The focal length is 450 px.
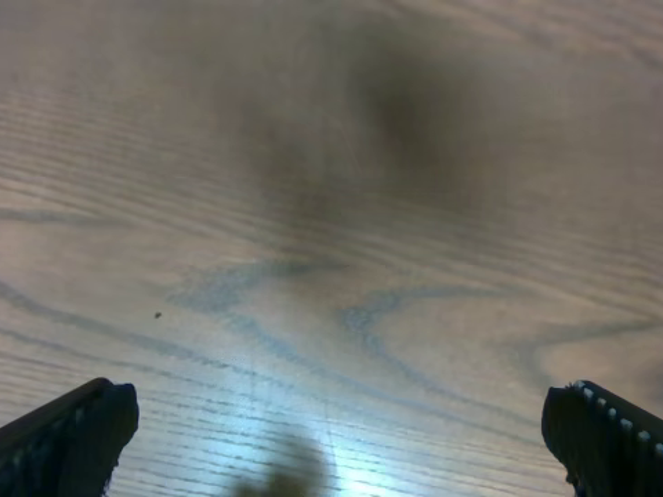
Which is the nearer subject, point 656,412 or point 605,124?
point 656,412

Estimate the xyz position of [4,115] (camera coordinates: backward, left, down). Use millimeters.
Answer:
(-298, 214, -87)

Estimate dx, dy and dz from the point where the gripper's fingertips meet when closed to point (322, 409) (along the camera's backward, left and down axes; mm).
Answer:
(-185, 7, 67)

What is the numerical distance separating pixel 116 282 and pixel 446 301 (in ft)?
0.692

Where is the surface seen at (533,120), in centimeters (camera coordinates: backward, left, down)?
(-30.7, -14.0, -8.9)

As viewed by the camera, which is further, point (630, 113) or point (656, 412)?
point (630, 113)

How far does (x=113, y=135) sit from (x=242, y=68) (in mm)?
96

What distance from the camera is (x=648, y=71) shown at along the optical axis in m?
0.314

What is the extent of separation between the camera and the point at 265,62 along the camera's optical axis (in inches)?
12.08

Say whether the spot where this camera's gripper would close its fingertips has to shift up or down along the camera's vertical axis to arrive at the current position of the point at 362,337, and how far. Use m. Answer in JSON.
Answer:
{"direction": "down", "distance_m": 0.023}

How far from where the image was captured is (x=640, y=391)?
285mm

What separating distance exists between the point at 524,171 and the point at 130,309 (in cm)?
27.4

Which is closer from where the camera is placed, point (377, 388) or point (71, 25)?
point (377, 388)

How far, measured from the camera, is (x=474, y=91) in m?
0.308

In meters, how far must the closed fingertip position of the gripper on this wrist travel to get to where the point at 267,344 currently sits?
0.195

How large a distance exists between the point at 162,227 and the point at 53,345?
98mm

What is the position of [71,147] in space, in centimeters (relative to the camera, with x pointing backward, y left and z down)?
(-29.6, 17.0, -6.6)

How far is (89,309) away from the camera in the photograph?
28.4cm

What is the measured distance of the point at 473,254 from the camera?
0.294 metres

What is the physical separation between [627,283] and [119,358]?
1.095 feet

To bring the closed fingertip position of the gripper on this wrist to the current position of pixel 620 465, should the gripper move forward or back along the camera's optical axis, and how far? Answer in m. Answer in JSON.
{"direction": "back", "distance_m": 0.024}

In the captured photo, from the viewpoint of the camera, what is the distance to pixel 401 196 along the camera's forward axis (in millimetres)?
298

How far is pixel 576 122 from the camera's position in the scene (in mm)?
307

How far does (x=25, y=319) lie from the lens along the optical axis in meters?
0.282

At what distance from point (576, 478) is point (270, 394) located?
21.8 centimetres
